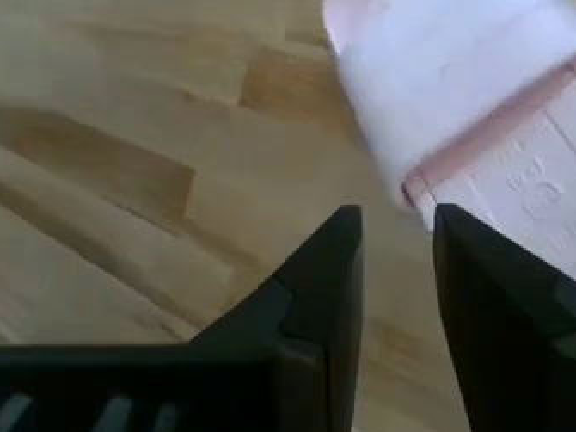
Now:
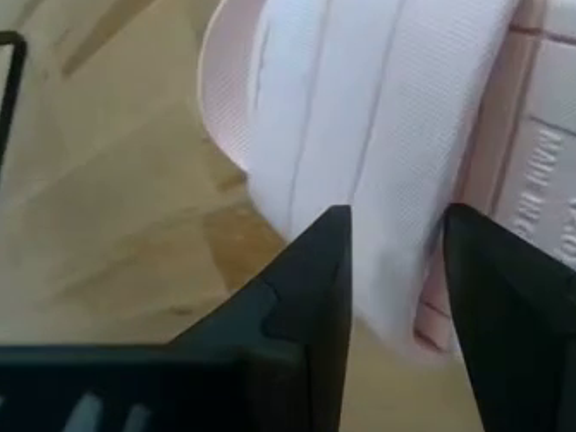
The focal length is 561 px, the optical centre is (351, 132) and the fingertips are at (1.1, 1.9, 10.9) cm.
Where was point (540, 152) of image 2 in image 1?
[537, 129]
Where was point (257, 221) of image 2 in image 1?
[297, 73]
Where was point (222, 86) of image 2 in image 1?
out of view
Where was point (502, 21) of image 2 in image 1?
[561, 62]
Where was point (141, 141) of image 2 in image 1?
out of view
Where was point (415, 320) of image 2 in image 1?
[404, 179]
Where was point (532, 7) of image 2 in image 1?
out of view
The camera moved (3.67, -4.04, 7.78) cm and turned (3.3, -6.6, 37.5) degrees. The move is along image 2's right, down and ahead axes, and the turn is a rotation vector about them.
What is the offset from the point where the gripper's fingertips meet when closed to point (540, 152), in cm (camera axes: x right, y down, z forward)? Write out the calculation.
Same point in image 1: (537, 129)
Lens distortion: small
Corrected for the turn = (537, 129) rotated by (-3.3, 6.6, -37.5) degrees = (574, 22)
Shift in y = 22 − 152 = -130 px
Pixels from centre = 22 − 132 = -110 px
Depth = (focal length × move down − pixels from centre × move ahead) / shift = (561 × (-4.04) − (-110) × 7.78) / (-130) = (-2266.44 − (-855.8)) / (-130) = -1410.64 / (-130) = 10.9 cm
Right of the camera = (x − centre x) × depth / focal length = (540 − 351) × 10.9 / 561 = 3.7 cm
Down from the camera = (y − centre y) × depth / focal length = (152 − 132) × 10.9 / 561 = 0.4 cm
Offset = (right, down, depth) − fingertips = (3.7, 0.4, 10.9) − (1.1, 1.9, 10.9) = (2.6, -1.5, 0.0) cm
Between the fingers? maybe
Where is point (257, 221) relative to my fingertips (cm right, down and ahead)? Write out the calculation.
Same point in image 1: (297, 73)
Lens distortion: small
Corrected for the turn = (297, 73) rotated by (-3.3, 6.6, -37.5) degrees = (343, 128)
Shift in y = 128 − 221 = -93 px
Pixels from centre = 128 − 132 = -4 px
Depth = (focal length × move down − pixels from centre × move ahead) / shift = (561 × (-4.04) − (-4) × 7.78) / (-93) = (-2266.44 − (-31.12)) / (-93) = -2235.32 / (-93) = 24.0 cm
Right of the camera = (x − centre x) × depth / focal length = (257 − 351) × 24.0 / 561 = -4.0 cm
Down from the camera = (y − centre y) × depth / focal length = (221 − 132) × 24.0 / 561 = 3.8 cm
Offset = (right, down, depth) − fingertips = (-4.0, 3.8, 24.0) − (1.1, 1.9, 10.9) = (-5.1, 1.9, 13.1) cm
Between the fingers? no
